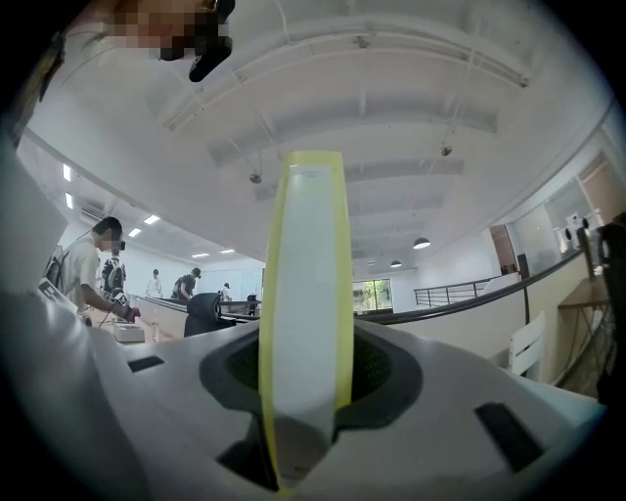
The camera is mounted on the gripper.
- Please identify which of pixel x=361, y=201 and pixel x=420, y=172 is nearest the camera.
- Going with pixel x=420, y=172.
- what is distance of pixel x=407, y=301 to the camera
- Depth: 532 centimeters.
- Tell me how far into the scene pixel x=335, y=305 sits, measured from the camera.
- 8 centimeters or so.
